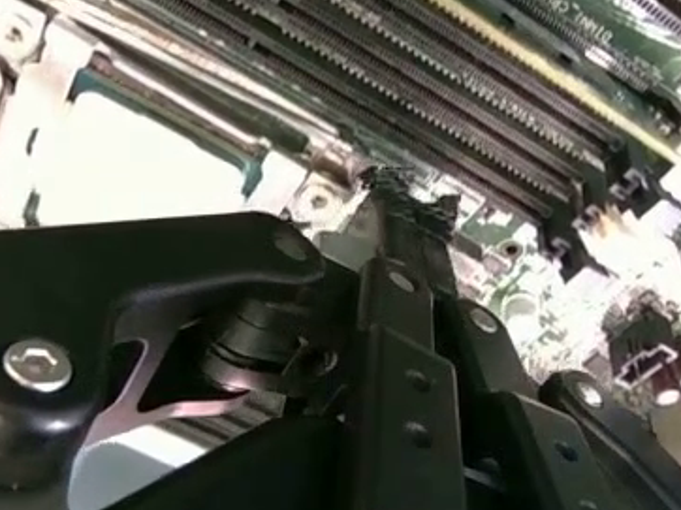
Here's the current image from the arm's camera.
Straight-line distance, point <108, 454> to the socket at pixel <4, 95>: 11.8 cm.
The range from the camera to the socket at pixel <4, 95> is 15.6 cm.
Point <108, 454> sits 22.7 cm from the camera.
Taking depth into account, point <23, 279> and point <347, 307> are 5.0 cm apart.
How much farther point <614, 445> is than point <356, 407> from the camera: 2.2 cm.
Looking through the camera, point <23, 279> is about 8.2 cm away.
